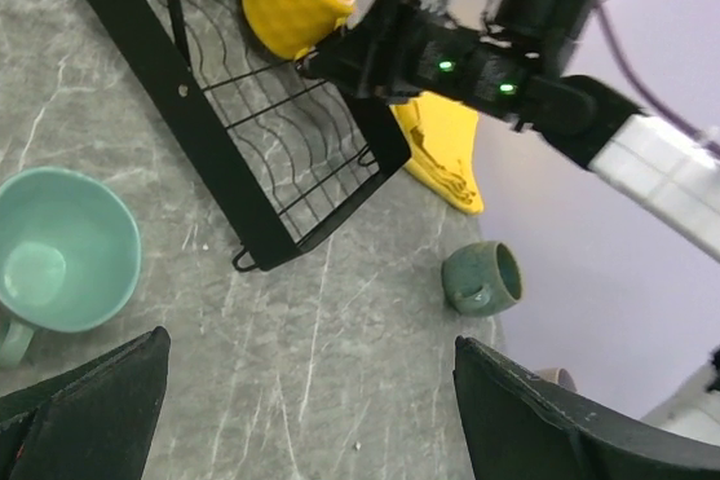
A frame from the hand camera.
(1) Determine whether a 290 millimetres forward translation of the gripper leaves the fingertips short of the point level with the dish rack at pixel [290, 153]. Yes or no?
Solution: yes
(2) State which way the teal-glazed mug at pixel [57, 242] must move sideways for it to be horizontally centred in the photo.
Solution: right
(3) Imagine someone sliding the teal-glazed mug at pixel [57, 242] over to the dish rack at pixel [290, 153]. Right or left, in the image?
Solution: right
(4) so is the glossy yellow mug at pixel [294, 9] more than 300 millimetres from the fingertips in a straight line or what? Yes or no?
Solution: yes
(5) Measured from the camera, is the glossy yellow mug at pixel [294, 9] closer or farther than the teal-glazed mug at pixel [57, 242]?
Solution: farther
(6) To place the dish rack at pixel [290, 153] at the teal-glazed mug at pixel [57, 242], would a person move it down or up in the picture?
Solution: down
